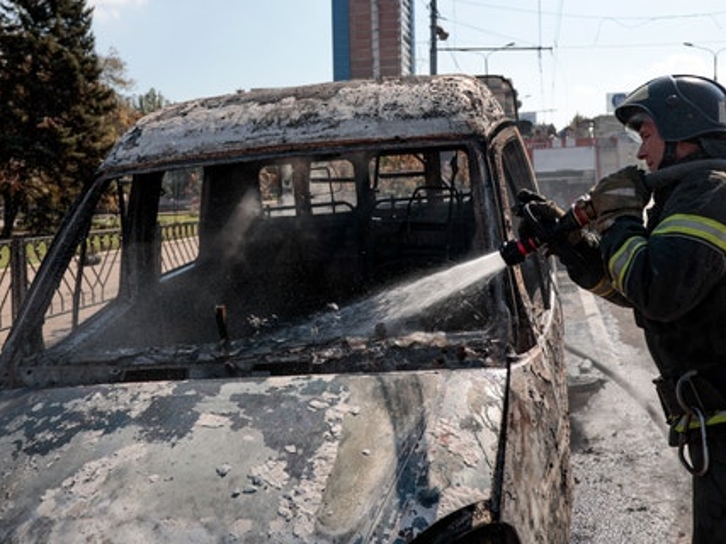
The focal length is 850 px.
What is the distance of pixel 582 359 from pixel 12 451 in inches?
237

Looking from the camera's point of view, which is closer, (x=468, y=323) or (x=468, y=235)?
(x=468, y=323)

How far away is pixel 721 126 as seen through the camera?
2425 mm

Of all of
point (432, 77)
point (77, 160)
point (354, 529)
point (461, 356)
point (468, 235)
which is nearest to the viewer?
point (354, 529)

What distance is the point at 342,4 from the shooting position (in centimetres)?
4677

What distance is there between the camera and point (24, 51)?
2900 centimetres

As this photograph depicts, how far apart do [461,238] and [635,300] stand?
1.86 meters

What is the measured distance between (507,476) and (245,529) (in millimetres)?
620

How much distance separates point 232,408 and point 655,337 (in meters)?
1.25

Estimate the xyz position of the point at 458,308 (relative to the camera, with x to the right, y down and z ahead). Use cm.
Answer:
(32, 12, 287)

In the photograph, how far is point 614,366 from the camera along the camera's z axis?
7.30m

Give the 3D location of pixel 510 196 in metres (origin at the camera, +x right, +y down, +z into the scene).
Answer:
(0.58, -0.30, 3.34)

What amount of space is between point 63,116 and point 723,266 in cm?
2862

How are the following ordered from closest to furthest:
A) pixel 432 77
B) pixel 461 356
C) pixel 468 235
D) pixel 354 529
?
pixel 354 529, pixel 461 356, pixel 432 77, pixel 468 235

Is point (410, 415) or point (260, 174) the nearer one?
point (410, 415)

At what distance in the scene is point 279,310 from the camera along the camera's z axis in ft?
13.2

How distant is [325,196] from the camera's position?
500 cm

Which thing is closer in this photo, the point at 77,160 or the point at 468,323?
the point at 468,323

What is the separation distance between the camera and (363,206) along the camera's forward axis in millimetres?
4752

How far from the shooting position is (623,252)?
2.24m

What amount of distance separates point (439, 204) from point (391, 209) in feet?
1.10

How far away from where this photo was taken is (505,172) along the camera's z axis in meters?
3.26

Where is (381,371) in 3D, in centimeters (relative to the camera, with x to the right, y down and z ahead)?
(5, 28, 244)
